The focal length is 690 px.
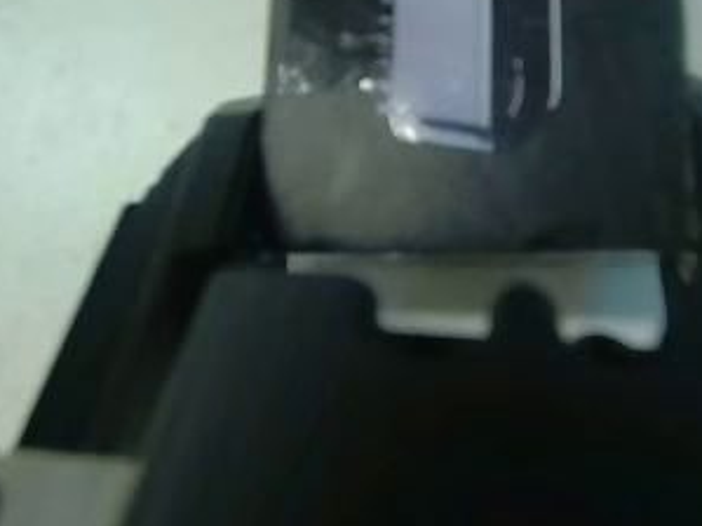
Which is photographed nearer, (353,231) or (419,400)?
(419,400)

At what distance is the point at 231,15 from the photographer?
11.5 centimetres

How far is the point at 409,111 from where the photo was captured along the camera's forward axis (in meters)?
0.088

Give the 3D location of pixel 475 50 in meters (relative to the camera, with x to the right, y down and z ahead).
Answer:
(0.016, -0.028, 0.087)

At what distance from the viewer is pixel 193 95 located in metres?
0.114

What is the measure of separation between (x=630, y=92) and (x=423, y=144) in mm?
28

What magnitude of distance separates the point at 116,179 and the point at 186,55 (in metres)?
0.022

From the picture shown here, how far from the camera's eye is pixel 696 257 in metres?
0.078

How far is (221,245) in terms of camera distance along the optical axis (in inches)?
3.16

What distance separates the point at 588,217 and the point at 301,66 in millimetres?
43

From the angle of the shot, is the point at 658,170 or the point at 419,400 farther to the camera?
the point at 658,170

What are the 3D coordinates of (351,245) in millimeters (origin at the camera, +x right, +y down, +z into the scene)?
(0, -2, 89)

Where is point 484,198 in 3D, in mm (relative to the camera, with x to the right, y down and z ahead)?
(17, -8, 85)

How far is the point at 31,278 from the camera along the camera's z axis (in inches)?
4.47

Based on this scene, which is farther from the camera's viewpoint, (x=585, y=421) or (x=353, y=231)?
(x=353, y=231)

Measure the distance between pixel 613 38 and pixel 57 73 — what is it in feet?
0.282

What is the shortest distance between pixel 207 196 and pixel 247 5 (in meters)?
0.045

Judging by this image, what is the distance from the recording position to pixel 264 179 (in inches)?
3.65

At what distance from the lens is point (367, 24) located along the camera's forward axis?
9.1cm

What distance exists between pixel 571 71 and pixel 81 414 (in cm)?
6.6

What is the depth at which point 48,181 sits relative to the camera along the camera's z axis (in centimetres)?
11.4
